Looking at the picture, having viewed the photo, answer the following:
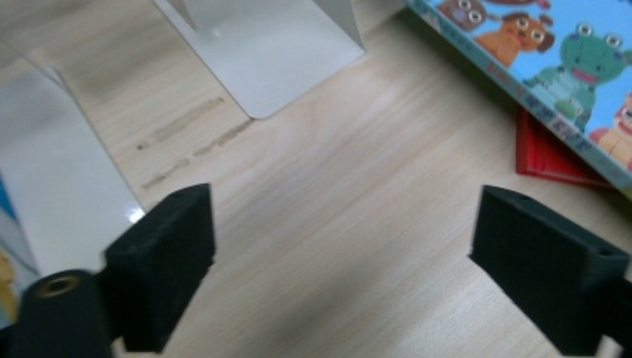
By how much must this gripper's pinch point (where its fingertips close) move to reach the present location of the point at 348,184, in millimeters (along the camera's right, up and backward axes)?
(8, 5, -62)

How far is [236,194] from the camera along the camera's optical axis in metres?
0.174

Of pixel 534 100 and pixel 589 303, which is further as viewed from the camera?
pixel 534 100

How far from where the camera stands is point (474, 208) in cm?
17.1

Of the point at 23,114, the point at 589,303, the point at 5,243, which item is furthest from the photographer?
the point at 23,114

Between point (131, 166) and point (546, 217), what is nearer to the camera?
point (546, 217)

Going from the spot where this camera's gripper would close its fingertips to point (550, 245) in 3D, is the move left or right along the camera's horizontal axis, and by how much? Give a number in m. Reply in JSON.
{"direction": "right", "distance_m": 0.042}

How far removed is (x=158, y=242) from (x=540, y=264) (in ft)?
0.276

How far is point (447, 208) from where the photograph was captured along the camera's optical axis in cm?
17.1

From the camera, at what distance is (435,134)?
0.186 meters

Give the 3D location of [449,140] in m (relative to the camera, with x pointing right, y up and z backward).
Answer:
(0.076, 0.022, -0.185)

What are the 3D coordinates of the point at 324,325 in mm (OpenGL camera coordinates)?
(4, -69, -151)

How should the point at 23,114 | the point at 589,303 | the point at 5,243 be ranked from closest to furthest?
the point at 589,303
the point at 5,243
the point at 23,114

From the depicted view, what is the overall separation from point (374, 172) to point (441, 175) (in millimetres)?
37

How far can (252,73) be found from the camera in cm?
20.0

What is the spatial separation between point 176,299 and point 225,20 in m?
0.197

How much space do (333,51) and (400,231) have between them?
0.394 ft

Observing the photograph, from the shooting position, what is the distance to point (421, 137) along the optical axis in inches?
7.30

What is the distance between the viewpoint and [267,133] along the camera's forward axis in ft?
0.613

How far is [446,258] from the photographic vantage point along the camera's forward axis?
0.531 ft

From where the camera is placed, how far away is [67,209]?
171 millimetres

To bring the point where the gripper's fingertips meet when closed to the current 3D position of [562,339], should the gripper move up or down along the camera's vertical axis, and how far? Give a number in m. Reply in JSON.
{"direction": "down", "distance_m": 0.026}

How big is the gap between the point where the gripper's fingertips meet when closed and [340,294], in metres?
0.065

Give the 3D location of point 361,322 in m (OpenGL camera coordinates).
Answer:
(0.021, -0.068, -0.152)

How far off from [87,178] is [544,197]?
9.82 inches

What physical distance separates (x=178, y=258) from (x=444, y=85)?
0.182m

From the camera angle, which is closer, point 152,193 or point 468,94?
point 152,193
